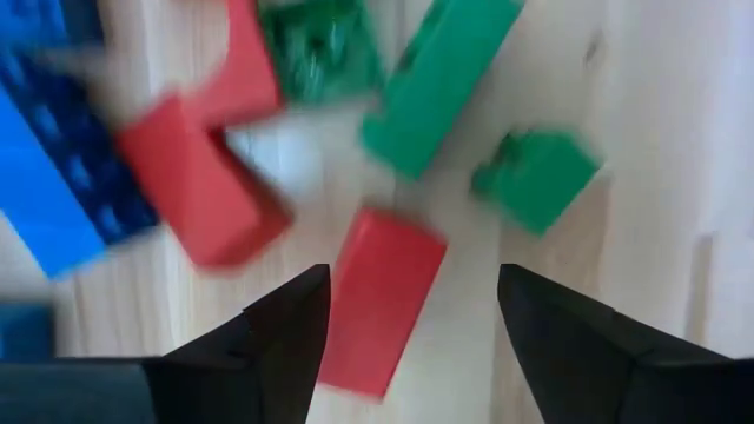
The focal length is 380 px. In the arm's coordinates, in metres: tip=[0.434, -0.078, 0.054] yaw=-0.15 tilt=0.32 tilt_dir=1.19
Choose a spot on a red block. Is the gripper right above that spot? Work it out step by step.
Red block: at (377, 293)
Where the gripper would land: (410, 275)
Gap right in the picture ≈ -0.010 m
Gap up in the picture ≈ -0.006 m
Picture right, in the arm's axes = (cos(yaw), sin(yaw)) = (cos(-0.15), sin(-0.15)) = (0.989, -0.149)
Picture up, in the arm's axes = (-sin(yaw), cos(yaw)) = (0.149, 0.989)
Move = gap right × picture right + gap up × picture up = -0.010 × (0.989, -0.149) + (-0.006) × (0.149, 0.989) = (-0.011, -0.004) m
Goal = tip + move = (0.434, -0.078) + (-0.011, -0.004) = (0.423, -0.082) m
Length of the move = √((-0.011)² + (-0.004)²) = 0.012 m
Lined up (within 0.02 m)? 0.012 < 0.02, so yes
